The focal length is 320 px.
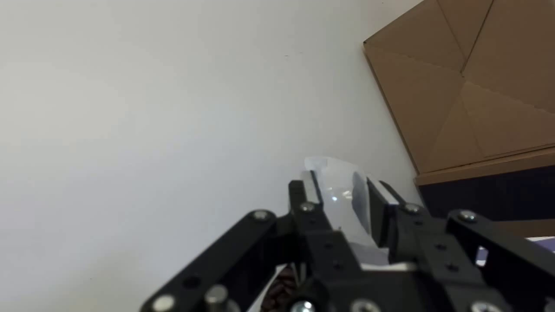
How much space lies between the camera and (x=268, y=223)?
0.114 meters

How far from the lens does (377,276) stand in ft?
0.302

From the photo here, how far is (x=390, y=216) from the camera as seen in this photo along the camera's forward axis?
4.93 inches

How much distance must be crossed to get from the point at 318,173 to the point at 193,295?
0.343 ft

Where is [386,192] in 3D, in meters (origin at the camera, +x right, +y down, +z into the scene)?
(0.047, 0.016, 0.136)

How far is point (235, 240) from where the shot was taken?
10.6cm

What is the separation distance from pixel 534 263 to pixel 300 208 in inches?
2.96

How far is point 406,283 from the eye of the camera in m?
0.090

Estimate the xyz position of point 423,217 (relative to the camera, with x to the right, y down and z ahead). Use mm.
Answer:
(55, 23, 120)

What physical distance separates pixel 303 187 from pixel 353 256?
0.199 feet

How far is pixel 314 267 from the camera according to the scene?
0.293 ft

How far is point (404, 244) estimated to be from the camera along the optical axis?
10.2 cm

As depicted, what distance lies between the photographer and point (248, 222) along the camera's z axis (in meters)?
0.116

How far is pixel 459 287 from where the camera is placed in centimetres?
7.7

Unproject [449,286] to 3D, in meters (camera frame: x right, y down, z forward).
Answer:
(0.042, 0.032, 0.078)
